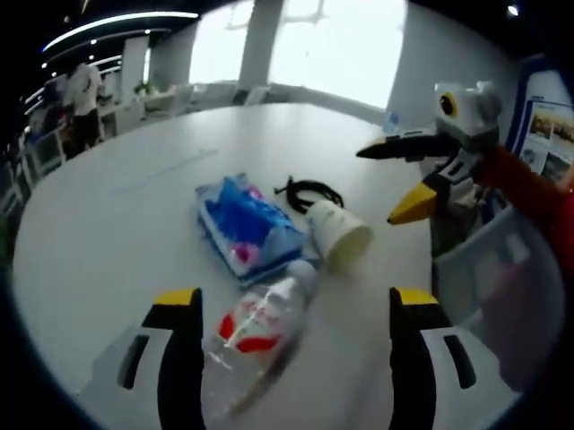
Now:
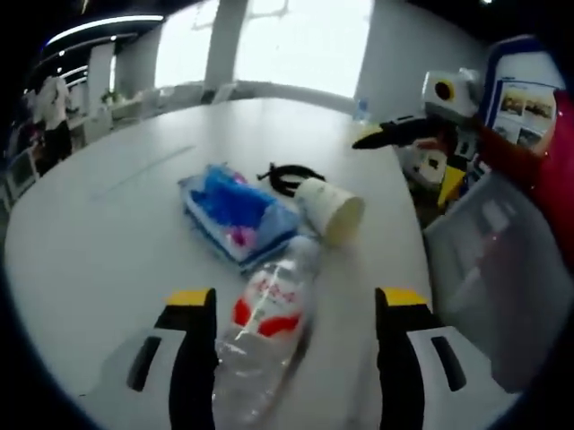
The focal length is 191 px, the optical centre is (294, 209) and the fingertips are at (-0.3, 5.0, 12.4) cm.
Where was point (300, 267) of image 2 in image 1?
[291, 292]
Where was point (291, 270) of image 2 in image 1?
[281, 295]
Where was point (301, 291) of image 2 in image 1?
[286, 317]
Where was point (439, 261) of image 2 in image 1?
[446, 293]
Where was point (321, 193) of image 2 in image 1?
[330, 217]
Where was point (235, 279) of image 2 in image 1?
[234, 292]
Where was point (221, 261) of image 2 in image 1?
[223, 273]
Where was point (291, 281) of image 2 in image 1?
[278, 306]
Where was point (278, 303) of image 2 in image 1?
[261, 324]
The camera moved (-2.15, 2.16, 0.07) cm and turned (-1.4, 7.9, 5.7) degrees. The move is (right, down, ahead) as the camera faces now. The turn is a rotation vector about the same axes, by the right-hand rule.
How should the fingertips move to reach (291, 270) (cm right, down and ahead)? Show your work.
In image 1: (281, 295)
Lens distortion: small
Corrected for the turn = (281, 295) rotated by (1.4, -7.9, -5.7) degrees = (263, 293)
Parallax in x = 263 - 291 = -28 px
Pixels from centre = 263 - 294 = -31 px
Depth = (focal length * move right - pixels from centre * move ahead) / parallax = (191 * (-2.15) - (-31) * 0.07) / (-28) = (-410.65 - (-2.17)) / (-28) = -408.48 / (-28) = 14.6 cm
Right of the camera: about -0.3 cm
Down from the camera: about 4.8 cm
From the fingertips = (right, down, depth) - fingertips = (-0.3, 4.8, 14.6) - (-0.3, 5.0, 12.4) = (0.0, -0.2, 2.2) cm
Would the fingertips close on that exact spot? no
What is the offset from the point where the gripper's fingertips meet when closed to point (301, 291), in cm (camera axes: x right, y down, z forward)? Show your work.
In image 1: (286, 317)
Lens distortion: large, but it mostly cancels out here
Corrected for the turn = (286, 317) rotated by (1.4, -7.9, -5.7) degrees = (270, 314)
Parallax in x = 270 - 301 = -31 px
Pixels from centre = 270 - 294 = -24 px
Depth = (focal length * move right - pixels from centre * move ahead) / parallax = (191 * (-2.15) - (-24) * 0.07) / (-31) = (-410.65 - (-1.68)) / (-31) = -408.97 / (-31) = 13.2 cm
Right of the camera: about 0.5 cm
Down from the camera: about 6.1 cm
From the fingertips = (right, down, depth) - fingertips = (0.5, 6.1, 13.2) - (-0.3, 5.0, 12.4) = (0.8, 1.1, 0.8) cm
Would the fingertips close on that exact spot? maybe
